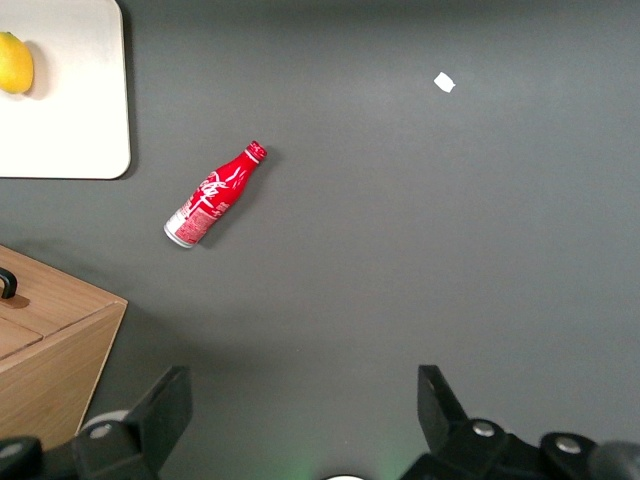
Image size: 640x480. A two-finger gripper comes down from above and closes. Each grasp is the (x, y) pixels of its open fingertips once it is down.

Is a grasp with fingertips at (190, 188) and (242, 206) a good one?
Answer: Yes

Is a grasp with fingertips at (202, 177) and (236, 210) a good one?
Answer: Yes

